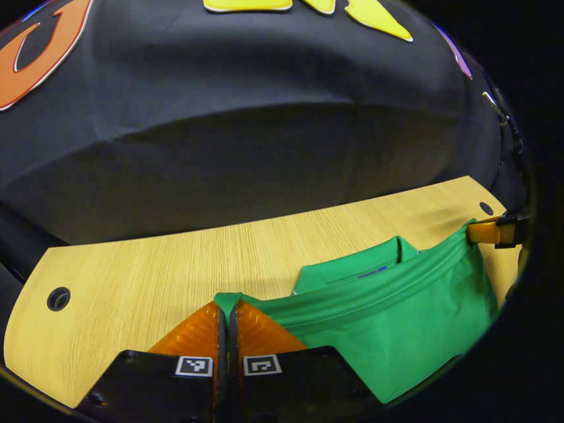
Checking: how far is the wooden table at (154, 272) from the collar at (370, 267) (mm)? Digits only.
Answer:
273
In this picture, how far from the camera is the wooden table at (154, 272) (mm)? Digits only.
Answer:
226
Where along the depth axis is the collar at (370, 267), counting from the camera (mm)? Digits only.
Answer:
229
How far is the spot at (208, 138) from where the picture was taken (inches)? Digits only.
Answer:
8.0
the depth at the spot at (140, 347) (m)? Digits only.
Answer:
0.136
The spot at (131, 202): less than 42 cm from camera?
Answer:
Yes.
